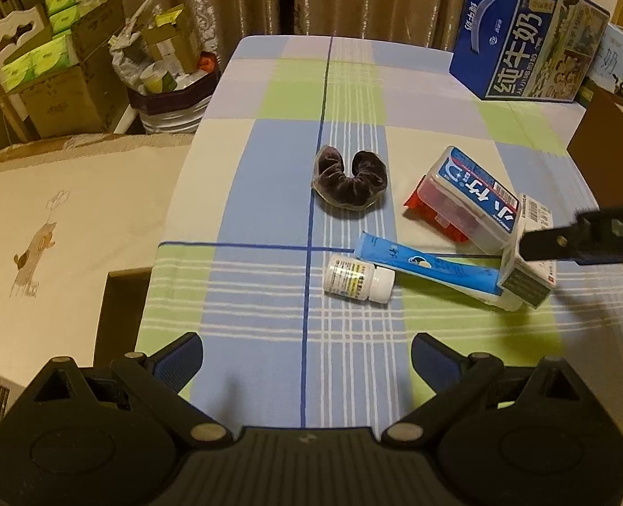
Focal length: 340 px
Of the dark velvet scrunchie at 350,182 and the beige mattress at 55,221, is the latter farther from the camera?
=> Yes.
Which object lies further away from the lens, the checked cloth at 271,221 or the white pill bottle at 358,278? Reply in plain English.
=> Between the checked cloth at 271,221 and the white pill bottle at 358,278, the one lying at greater depth is the checked cloth.
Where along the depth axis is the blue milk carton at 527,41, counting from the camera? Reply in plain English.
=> Looking through the camera, the blue milk carton at 527,41 is about 330 millimetres away.
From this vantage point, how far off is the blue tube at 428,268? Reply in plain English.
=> The depth of the blue tube at 428,268 is 233 millimetres.
